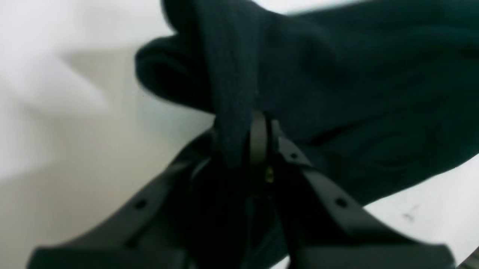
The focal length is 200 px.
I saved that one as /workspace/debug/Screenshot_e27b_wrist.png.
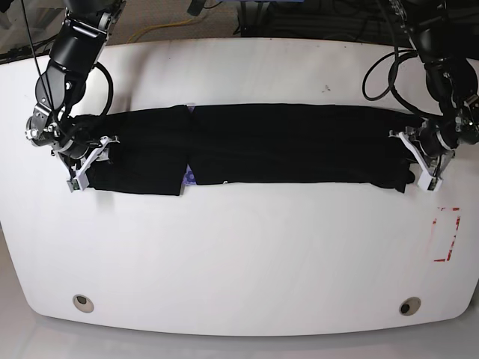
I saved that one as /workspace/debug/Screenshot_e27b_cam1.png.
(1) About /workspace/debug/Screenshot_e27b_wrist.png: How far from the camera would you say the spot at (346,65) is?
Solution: 141 millimetres
